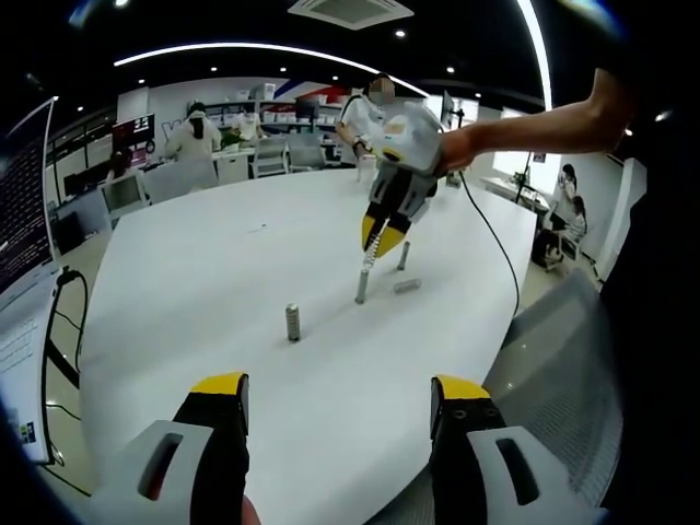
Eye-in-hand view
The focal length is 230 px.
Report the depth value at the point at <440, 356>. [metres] 0.29 m.
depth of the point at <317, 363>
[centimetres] 27 cm.
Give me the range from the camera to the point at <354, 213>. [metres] 0.71 m.
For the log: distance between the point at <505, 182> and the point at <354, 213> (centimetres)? 436 cm.
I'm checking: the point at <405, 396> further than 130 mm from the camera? Yes.
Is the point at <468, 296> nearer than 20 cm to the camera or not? No.
